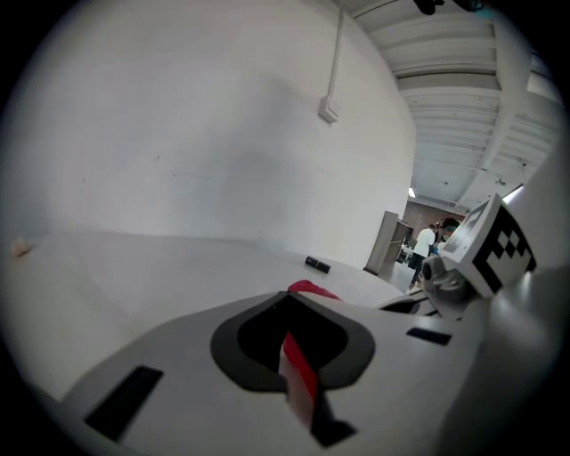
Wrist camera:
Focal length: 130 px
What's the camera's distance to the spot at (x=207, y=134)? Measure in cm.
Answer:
28.8 centimeters.
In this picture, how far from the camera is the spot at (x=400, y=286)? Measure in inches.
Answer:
37.0 inches.
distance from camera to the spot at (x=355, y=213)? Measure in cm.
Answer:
76.1 centimeters.
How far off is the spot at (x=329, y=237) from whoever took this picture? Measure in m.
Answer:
0.688 meters.
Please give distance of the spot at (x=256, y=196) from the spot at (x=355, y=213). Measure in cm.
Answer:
62.2 centimeters.
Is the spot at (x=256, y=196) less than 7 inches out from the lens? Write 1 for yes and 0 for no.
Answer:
0
